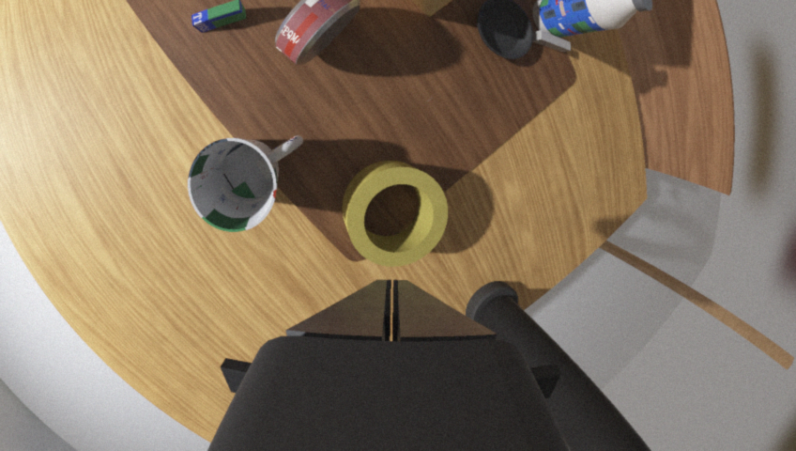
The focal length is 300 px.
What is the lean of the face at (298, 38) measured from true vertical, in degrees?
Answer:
48
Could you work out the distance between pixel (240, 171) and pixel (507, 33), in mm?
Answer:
367
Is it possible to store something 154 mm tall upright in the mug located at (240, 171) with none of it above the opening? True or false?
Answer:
False.
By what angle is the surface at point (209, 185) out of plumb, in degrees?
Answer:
5
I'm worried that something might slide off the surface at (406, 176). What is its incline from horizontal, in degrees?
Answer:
0
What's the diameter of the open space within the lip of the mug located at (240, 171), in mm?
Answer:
76
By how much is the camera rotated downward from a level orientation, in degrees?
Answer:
64
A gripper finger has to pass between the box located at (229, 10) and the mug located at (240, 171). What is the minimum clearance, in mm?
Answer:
131
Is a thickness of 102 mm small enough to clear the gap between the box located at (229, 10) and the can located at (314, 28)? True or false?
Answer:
False.
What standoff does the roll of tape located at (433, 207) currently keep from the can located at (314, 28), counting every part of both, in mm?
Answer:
129
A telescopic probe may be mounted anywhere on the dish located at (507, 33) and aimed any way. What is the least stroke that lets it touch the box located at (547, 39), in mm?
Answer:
13
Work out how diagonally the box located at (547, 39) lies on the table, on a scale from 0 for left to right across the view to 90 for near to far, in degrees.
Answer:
2
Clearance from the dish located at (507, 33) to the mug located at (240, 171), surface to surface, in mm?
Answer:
237
